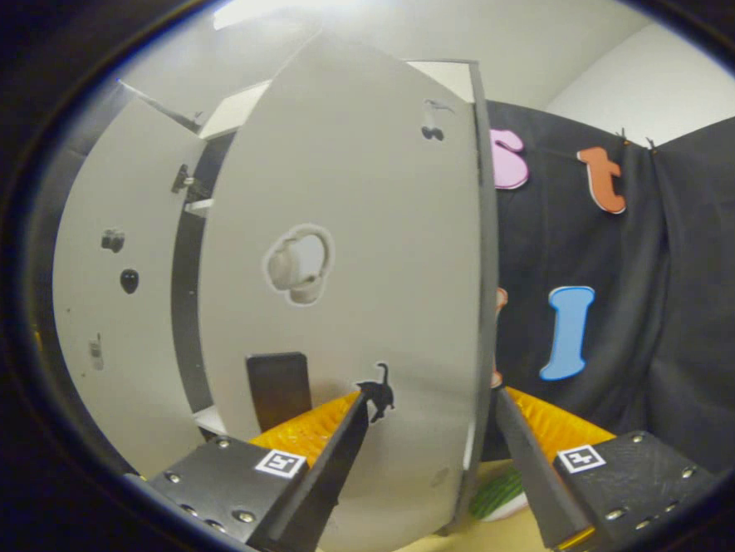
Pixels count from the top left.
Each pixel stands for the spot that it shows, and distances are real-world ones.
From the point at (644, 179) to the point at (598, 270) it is 507 mm.
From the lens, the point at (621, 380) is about 507 mm away.
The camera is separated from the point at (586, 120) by 938 mm.
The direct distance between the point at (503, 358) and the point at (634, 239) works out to 636 mm.
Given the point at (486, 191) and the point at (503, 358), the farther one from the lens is the point at (503, 358).
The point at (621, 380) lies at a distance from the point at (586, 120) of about 1649 mm.
